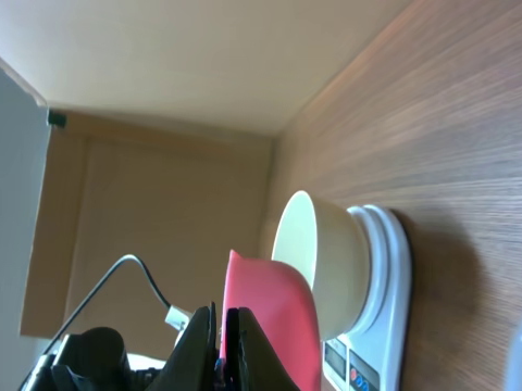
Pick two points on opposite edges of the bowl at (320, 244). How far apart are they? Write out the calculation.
True size ≈ 15.2 cm
Edges: (290, 200), (359, 314)
Size in pixels = √((359 - 290)² + (314 - 200)²) = 133 px
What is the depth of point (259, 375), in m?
0.06
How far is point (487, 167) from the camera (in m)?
0.27
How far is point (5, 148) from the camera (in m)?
2.29
